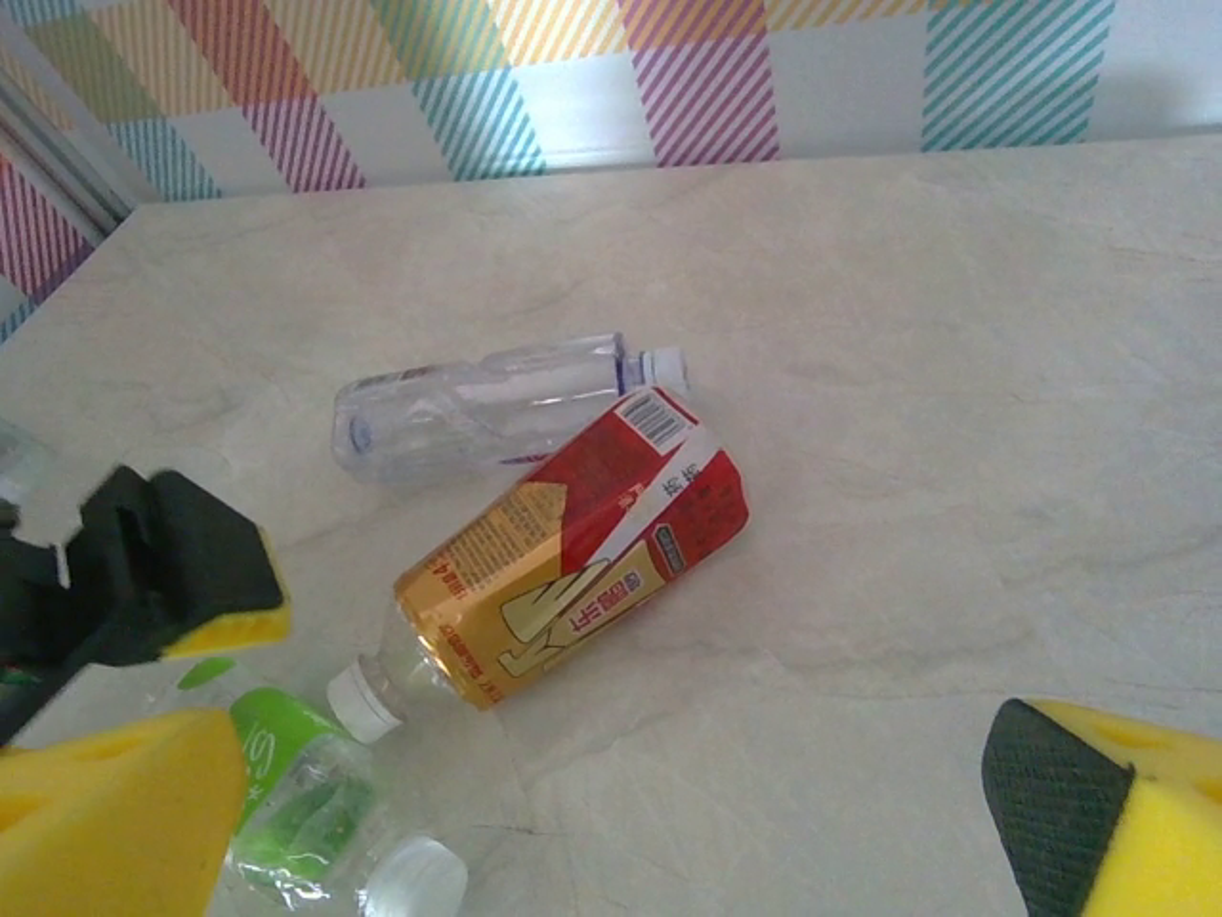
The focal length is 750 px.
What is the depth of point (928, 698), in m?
0.272
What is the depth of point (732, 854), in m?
0.260
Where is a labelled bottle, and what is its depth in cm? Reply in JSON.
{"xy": [506, 409], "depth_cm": 36.4}
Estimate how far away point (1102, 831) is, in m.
0.072
